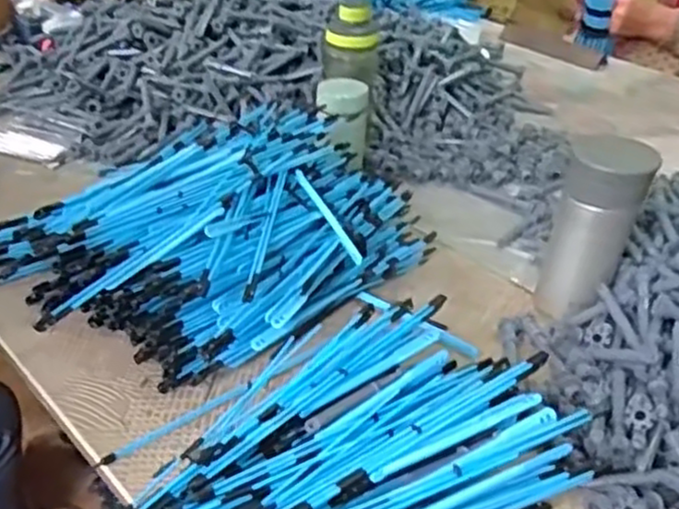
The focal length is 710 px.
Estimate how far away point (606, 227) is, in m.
0.65
